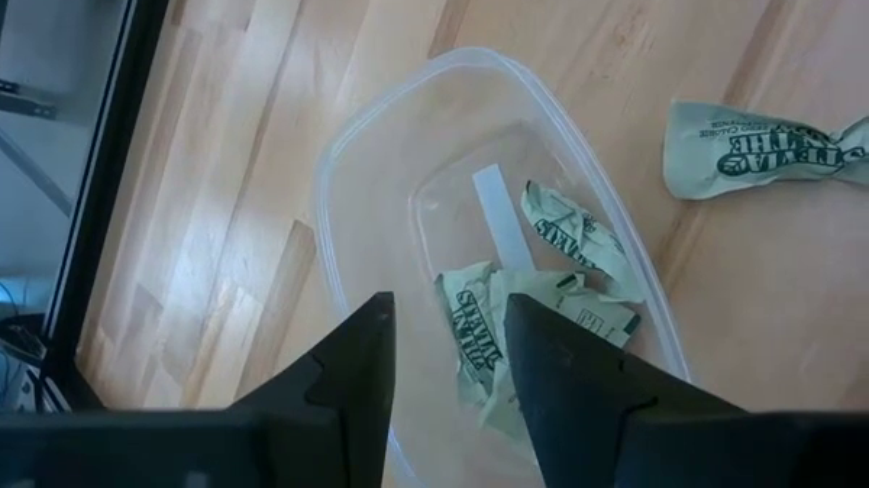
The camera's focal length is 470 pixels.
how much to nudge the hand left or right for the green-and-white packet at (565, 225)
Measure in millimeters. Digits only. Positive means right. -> +39
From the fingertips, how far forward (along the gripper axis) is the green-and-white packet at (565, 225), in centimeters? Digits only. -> 4.3
